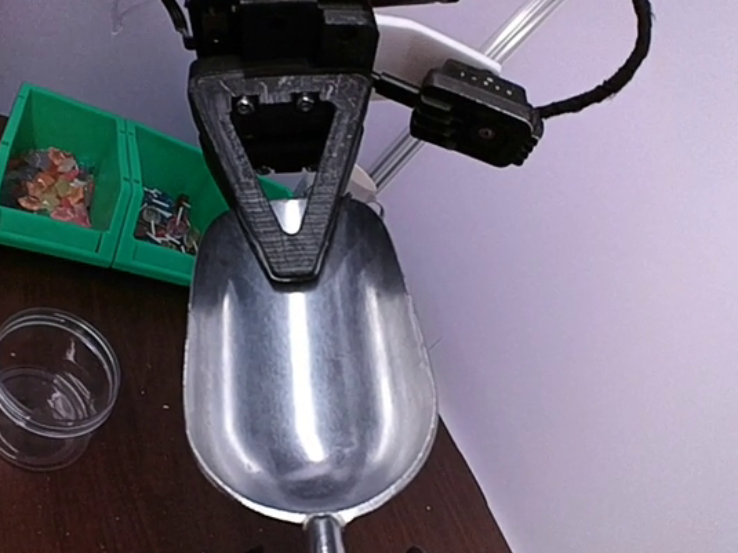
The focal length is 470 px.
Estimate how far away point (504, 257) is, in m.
0.642
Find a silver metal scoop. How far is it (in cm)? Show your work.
Location: (311, 410)
Opposite edges: (190, 441), (436, 418)
Size in pixels = sqrt((436 - 190)**2 + (441 - 418)**2) = 247 px
Real size ~ 6.5 cm
Depth = focal length * real size / size in pixels = 470 * 6.5 / 247 = 12.4 cm
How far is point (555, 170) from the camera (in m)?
0.602
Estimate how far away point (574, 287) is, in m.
0.563
